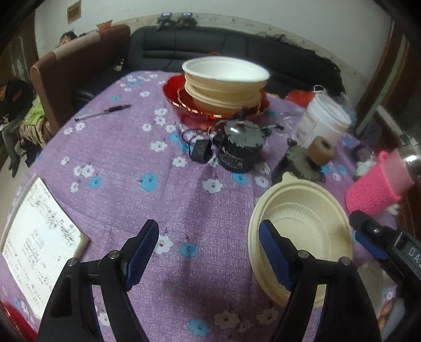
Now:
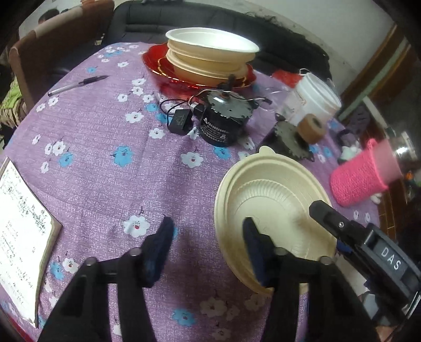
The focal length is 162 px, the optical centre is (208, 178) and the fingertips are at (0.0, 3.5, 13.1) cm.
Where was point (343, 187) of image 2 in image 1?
[357, 204]
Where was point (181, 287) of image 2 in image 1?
[198, 300]
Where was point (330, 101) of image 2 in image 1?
[339, 120]
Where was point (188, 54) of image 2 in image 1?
[204, 87]
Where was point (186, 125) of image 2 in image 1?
[206, 154]
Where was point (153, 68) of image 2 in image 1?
[174, 100]
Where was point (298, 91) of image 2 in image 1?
[309, 114]
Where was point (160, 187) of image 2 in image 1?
[183, 211]
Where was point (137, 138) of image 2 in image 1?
[161, 166]
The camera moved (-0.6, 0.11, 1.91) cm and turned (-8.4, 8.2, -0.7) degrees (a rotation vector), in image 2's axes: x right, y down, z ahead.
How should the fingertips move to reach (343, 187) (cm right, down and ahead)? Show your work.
Match in image 1: (357, 204)
Lens distortion: too large to triangulate
Estimated depth ≈ 20.9 cm
Right of the camera ≈ 23.5 cm
Down from the camera ≈ 1.7 cm
From the fingertips = (right, down, depth) - fingertips = (23.5, 1.7, 20.9) - (0.0, 3.5, 13.1) = (23.5, -1.8, 7.8) cm
Between the fingers? no
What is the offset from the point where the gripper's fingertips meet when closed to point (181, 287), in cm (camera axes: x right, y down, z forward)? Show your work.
Match in image 1: (198, 300)
Lens distortion: too large to triangulate
Estimated depth ≈ 12.8 cm
Right of the camera ≈ -2.5 cm
Down from the camera ≈ 10.5 cm
From the fingertips = (right, down, depth) - fingertips = (-2.5, 10.5, 12.8) - (0.0, 3.5, 13.1) = (-2.5, 7.0, -0.3) cm
Between the fingers? no
